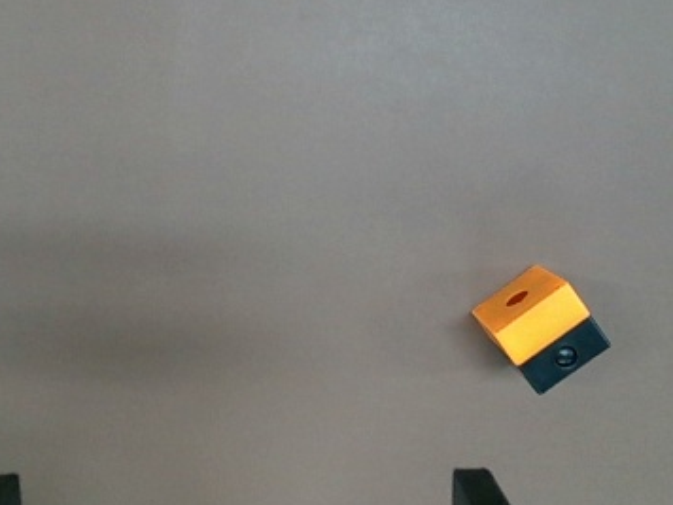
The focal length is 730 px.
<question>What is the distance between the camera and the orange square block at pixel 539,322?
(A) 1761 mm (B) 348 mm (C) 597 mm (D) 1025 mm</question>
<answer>C</answer>
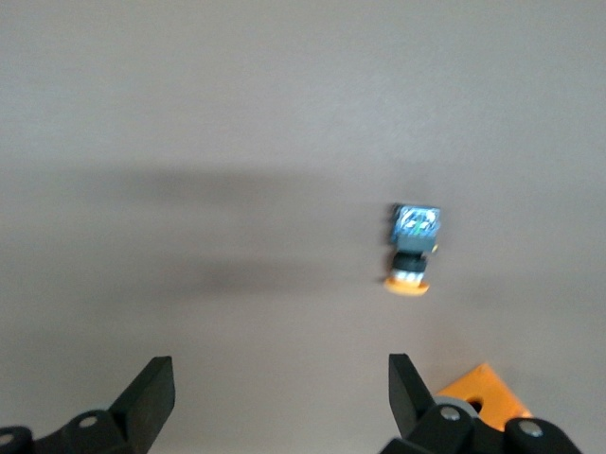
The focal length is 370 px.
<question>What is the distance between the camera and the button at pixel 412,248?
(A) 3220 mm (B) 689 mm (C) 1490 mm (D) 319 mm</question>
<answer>D</answer>
